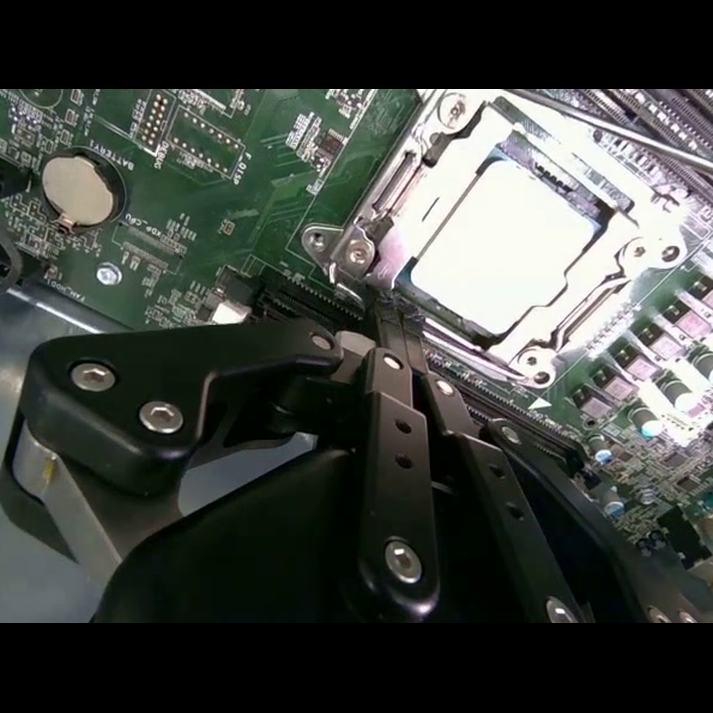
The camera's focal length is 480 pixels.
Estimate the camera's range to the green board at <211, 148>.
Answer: 13.4 centimeters.
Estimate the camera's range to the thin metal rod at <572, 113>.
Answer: 12.6 centimeters.
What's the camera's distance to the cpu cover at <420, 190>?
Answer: 13.3 centimeters.
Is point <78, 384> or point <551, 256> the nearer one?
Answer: Point <78, 384>.
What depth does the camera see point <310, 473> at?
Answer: 8.0 centimeters.
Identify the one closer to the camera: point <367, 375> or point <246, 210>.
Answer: Point <367, 375>.
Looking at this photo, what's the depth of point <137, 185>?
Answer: 13.9 centimeters.
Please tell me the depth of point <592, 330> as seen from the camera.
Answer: 16.1 centimeters.
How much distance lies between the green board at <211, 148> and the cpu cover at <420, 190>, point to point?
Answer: 6.0 centimeters.
